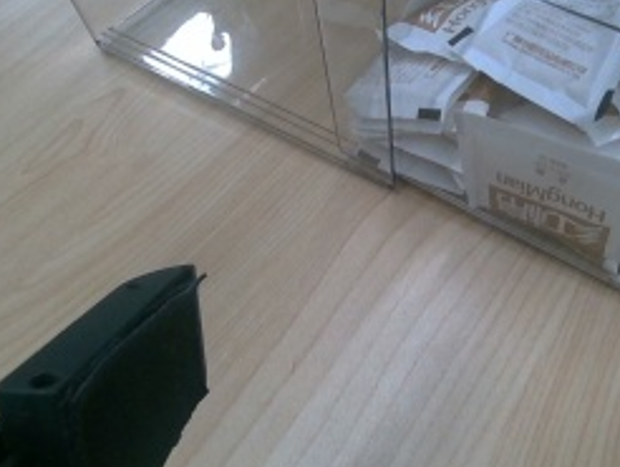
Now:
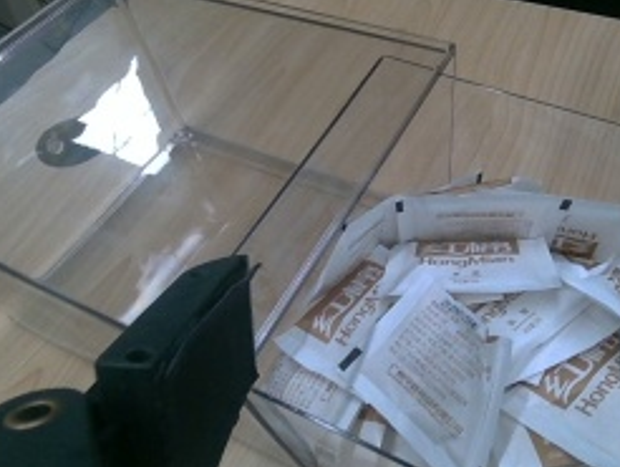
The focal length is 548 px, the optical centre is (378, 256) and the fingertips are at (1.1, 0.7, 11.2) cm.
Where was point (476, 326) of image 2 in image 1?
out of view
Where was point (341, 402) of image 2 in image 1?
[447, 76]
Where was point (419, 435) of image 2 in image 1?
[534, 86]
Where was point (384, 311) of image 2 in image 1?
out of view
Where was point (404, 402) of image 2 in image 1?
[519, 62]
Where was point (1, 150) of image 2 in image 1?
out of view
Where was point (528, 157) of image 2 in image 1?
out of view
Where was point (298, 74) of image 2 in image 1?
out of view
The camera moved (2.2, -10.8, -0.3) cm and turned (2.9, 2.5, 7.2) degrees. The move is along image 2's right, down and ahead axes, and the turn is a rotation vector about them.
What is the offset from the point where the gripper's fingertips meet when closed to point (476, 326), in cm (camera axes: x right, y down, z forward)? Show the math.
In image 1: out of view, so can't triangulate
Depth by eye ~ 18.0 cm
Right of the camera = (x - centre x) * depth / focal length = (476 - 378) * 18.0 / 548 = 3.2 cm
Down from the camera = (y - centre y) * depth / focal length = (326 - 256) * 18.0 / 548 = 2.3 cm
From the fingertips = (right, down, depth) - fingertips = (3.2, 2.3, 18.0) - (1.1, 0.7, 11.2) = (2.1, 1.6, 6.8) cm
Would closing now pinch that exact spot? no
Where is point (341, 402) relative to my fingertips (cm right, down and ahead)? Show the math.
In image 1: (447, 76)
Lens distortion: small
Without the rotation = (447, 76) rotated by (-2.9, -2.5, -7.2) degrees = (401, 101)
Shift in y = 101 - 402 = -301 px
Pixels from centre = 101 - 256 = -155 px
Depth = (focal length * move down - pixels from centre * move ahead) / shift = (548 * (-10.8) - (-155) * (-0.3)) / (-301) = (-5918.4 - 46.5) / (-301) = -5964.9 / (-301) = 19.8 cm
Right of the camera = (x - centre x) * depth / focal length = (341 - 378) * 19.8 / 548 = -1.3 cm
Down from the camera = (y - centre y) * depth / focal length = (402 - 256) * 19.8 / 548 = 5.3 cm
From the fingertips = (right, down, depth) - fingertips = (-1.3, 5.3, 19.8) - (1.1, 0.7, 11.2) = (-2.4, 4.6, 8.6) cm
Would closing now pinch that exact spot? no
